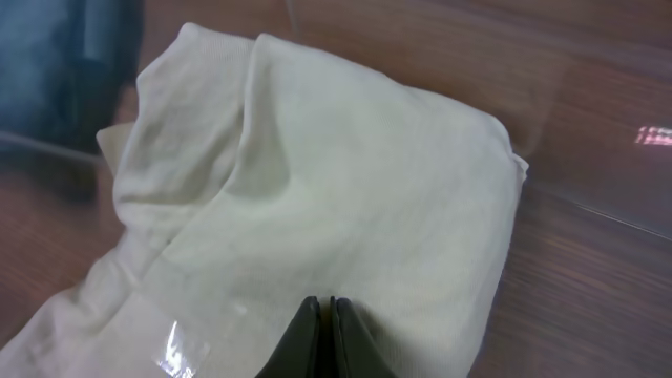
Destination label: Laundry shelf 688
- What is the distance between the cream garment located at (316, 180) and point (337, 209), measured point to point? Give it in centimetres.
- A straight line from the cream garment located at (316, 180) to point (337, 209) would be 1.2 centimetres long.
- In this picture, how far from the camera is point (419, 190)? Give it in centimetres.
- Point (419, 190) has a depth from the camera of 9.9 centimetres.
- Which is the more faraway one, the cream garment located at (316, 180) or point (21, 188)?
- In terms of distance to the camera, between the cream garment located at (316, 180) and point (21, 188) the larger belongs to point (21, 188).
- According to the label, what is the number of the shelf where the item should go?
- The item should go on shelf 688.
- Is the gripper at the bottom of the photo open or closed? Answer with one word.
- Closed
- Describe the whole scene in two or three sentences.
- A piece of pale, cream-coloured fabric lies loosely folded on a dark brown, slightly shiny surface. Something blue-grey is partly visible in the top left corner, and the dark tips of a gripper show at the bottom edge.
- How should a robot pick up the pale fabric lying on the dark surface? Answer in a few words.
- Pinch a raised fold gently.
